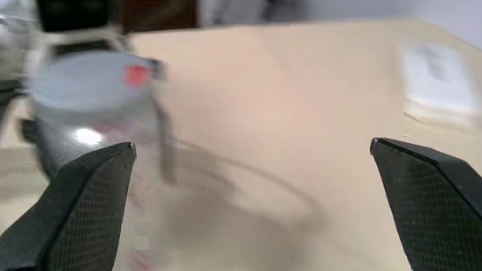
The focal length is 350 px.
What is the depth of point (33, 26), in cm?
19.3
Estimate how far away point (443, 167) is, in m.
0.073
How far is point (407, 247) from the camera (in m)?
0.083
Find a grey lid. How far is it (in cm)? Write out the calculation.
Pixel: (87, 85)
Opposite edges: (30, 93), (148, 76)
Span in pixels = √((148 - 30)² + (93 - 76)²) = 119 px
Physical span ≈ 4.6 cm
Depth = focal length × physical span / span in pixels = 350 × 4.6 / 119 = 13.5 cm
